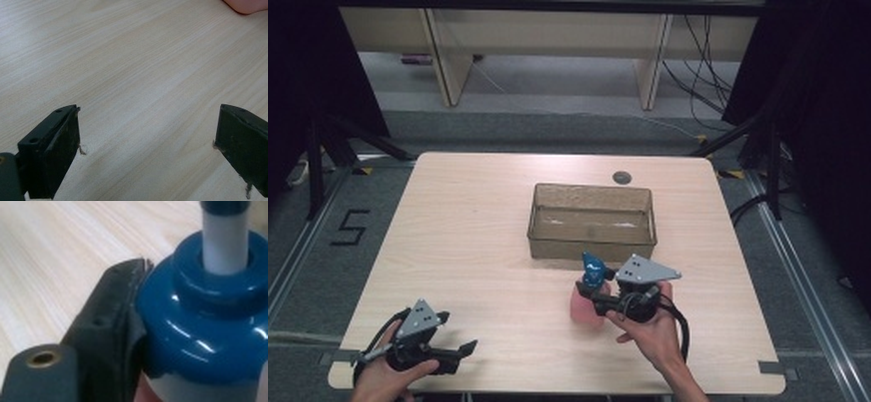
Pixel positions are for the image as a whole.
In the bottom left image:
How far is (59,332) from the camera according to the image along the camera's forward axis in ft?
0.845

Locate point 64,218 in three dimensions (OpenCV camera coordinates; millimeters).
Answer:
(-59, -73, 348)

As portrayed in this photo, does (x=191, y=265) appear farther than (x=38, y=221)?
No

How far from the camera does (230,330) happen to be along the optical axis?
0.067 m

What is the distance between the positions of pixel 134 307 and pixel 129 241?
0.232 meters

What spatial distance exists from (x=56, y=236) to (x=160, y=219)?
0.279 ft

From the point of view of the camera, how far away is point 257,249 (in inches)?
2.69

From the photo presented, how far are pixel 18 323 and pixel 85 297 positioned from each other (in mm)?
45

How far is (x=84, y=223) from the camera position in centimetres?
33.7

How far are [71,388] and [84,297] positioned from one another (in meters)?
0.214

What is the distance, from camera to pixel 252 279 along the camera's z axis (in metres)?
0.064

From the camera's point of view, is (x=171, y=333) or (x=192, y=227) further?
(x=192, y=227)

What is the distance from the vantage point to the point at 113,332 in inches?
2.77

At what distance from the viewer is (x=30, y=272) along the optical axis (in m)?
0.303

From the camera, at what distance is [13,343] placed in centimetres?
25.8

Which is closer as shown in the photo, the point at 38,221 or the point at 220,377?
the point at 220,377

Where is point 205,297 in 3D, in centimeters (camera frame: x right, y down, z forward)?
(1.2, -0.1, 6.5)

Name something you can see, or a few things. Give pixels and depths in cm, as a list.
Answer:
- upright pump bottle [225, 316]: 6.7 cm
